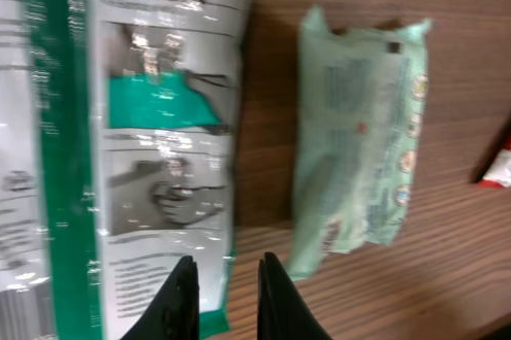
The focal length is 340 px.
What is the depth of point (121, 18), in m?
0.113
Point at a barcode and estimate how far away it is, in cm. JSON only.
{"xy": [9, 314], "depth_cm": 13.0}
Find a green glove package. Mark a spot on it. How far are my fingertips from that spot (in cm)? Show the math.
Where the fingertips would meet: at (226, 273), depth ≈ 9.5 cm
Green glove package: at (363, 66), depth ≈ 14.1 cm
Forward = object depth − fingertip depth = 14.1 − 9.5 = 4.6 cm
Right of the fingertips ≈ 5.8 cm
Down from the fingertips ≈ -7.1 cm
Distance = √(forward² + right² + down²) = √(4.6² + 5.8² + (-7.1)²) = 10.3 cm
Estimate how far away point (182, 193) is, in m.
0.143
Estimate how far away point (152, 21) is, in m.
0.115
